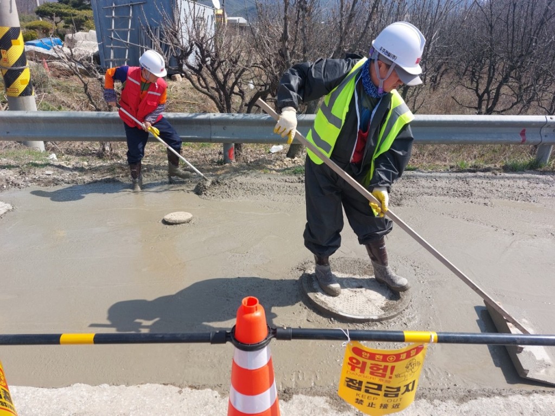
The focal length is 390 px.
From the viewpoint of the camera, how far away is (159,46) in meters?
5.80

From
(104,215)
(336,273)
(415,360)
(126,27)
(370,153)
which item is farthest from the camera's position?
(126,27)

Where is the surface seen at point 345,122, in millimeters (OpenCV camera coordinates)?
(426, -538, 2455)

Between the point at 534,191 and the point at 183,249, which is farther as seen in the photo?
the point at 534,191

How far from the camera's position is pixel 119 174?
5.18 metres

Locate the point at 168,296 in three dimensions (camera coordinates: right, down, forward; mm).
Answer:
(-787, 643, 2823)

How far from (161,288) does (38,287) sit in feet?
2.96

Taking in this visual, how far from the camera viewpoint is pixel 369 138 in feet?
8.03

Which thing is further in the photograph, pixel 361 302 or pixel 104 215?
pixel 104 215

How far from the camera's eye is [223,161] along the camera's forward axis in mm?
5547

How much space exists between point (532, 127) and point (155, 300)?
4939 millimetres

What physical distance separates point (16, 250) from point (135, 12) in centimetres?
1180

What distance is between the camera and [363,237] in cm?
279

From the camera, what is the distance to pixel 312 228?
9.09 ft

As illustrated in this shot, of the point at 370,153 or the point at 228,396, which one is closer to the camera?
the point at 228,396

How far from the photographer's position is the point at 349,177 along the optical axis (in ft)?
7.76

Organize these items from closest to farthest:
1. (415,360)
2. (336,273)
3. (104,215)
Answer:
1. (415,360)
2. (336,273)
3. (104,215)

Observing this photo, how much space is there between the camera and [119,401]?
1.95m

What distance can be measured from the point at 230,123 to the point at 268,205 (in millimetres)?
1352

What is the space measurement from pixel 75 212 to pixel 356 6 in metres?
5.24

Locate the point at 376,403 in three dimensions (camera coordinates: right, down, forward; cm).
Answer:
(42, 83, 165)

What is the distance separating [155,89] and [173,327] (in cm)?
312

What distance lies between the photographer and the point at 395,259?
3.36m
